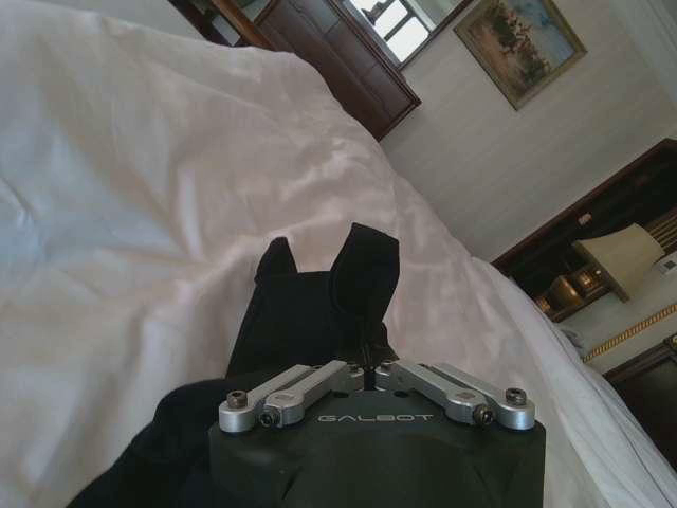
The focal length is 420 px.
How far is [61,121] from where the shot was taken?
0.818 feet

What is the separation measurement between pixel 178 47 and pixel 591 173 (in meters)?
3.73

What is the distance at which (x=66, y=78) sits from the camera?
26.8 centimetres

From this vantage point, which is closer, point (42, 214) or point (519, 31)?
point (42, 214)

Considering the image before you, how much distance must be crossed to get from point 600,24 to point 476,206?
5.100 feet

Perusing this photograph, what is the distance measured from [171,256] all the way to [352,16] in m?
2.86

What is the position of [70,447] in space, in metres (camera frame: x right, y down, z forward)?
(-0.115, 0.079, 0.176)

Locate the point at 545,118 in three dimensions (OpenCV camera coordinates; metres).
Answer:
(1.618, -1.127, 3.276)

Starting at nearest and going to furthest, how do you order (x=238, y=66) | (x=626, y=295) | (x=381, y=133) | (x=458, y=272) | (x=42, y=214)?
(x=42, y=214) → (x=238, y=66) → (x=458, y=272) → (x=626, y=295) → (x=381, y=133)

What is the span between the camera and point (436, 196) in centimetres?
360.6

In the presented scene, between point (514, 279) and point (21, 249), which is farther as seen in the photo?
point (514, 279)

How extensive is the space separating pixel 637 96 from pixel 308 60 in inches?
99.18

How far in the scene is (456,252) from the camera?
1.33m

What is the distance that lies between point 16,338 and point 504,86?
359.6 cm

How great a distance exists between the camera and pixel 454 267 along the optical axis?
111.3 centimetres

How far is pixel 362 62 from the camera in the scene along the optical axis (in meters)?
2.77

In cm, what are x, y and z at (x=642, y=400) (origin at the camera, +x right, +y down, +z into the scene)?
(140.8, 65.3, 193.0)

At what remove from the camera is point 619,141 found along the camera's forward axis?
330.6 cm

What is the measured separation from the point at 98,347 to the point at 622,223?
393.5 centimetres

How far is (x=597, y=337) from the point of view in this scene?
7.878ft

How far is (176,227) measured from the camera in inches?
13.03

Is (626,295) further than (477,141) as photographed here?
No

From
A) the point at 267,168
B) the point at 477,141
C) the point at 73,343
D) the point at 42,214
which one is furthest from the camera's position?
the point at 477,141
